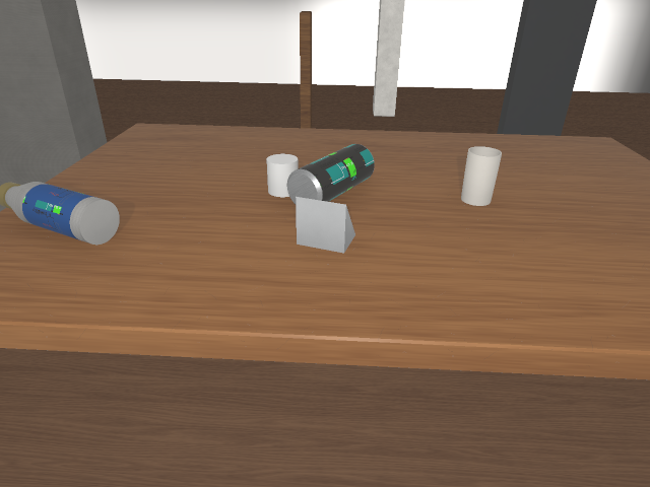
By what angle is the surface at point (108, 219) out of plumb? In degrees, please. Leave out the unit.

0

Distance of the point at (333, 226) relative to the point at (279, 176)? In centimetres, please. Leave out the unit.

15.4

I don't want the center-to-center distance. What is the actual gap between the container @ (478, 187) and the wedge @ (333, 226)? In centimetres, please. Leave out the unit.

17.4

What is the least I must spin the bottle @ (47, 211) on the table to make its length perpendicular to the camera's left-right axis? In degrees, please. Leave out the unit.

64

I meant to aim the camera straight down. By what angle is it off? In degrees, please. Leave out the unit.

61

